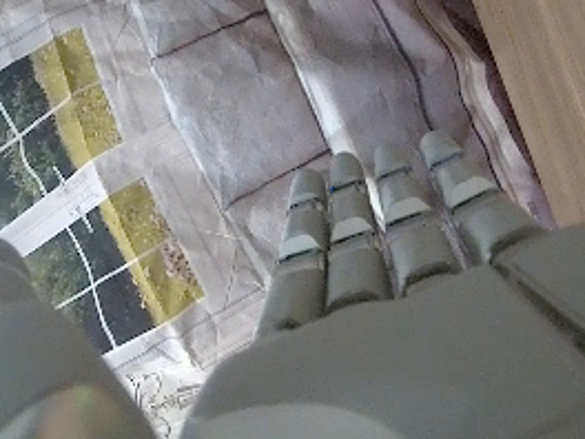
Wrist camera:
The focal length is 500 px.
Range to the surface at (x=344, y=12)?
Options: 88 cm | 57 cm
57 cm
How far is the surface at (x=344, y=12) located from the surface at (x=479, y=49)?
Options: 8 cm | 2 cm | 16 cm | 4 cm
16 cm
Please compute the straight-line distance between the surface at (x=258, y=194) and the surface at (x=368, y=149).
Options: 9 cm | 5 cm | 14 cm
14 cm
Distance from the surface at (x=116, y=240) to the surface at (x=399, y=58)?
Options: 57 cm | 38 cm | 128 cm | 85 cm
38 cm
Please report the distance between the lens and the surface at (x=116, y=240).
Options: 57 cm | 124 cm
57 cm
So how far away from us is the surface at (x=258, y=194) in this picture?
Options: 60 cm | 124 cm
60 cm
